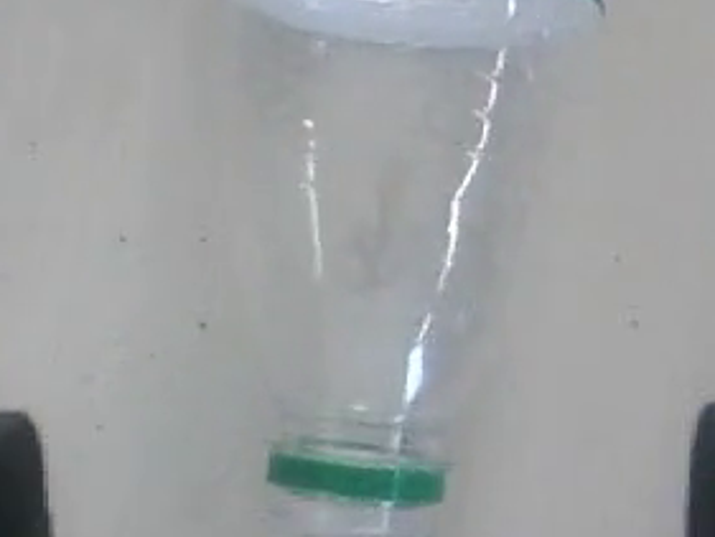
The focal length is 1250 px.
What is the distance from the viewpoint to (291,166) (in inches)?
10.14

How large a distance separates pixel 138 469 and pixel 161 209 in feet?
0.173

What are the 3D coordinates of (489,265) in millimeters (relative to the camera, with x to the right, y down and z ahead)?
(27, -1, 253)

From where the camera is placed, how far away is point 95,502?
0.250 meters

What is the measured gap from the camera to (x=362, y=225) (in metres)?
0.255

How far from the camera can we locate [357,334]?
252 mm

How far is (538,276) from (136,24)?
0.326ft

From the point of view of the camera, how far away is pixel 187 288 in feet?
0.838

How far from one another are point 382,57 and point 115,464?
9.8 cm

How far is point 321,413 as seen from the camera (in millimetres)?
250

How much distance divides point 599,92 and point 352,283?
64mm

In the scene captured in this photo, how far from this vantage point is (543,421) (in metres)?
0.248

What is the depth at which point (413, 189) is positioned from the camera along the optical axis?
0.835 feet

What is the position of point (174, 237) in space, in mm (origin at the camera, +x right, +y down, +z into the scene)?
(-38, -6, 257)

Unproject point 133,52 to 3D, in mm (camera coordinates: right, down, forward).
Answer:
(-47, -45, 264)

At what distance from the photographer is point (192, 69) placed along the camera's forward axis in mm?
262

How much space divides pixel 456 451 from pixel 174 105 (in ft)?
0.302

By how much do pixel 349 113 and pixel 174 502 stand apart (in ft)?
0.282
